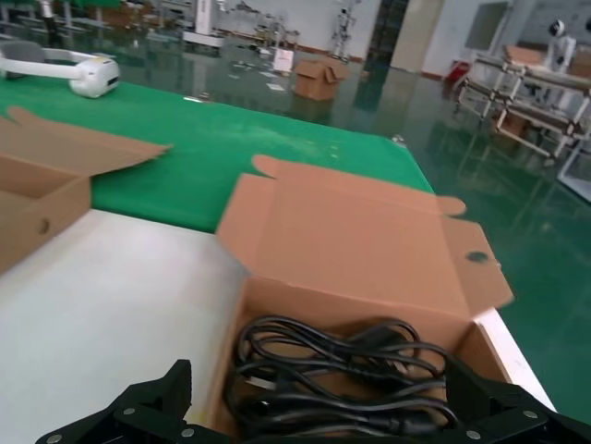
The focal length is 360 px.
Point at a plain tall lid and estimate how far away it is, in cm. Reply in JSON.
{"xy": [310, 227], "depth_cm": 42.0}
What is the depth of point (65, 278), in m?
0.37
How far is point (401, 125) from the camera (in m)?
3.74
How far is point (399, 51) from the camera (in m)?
5.72
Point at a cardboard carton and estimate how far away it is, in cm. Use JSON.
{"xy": [320, 76], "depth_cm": 349.8}
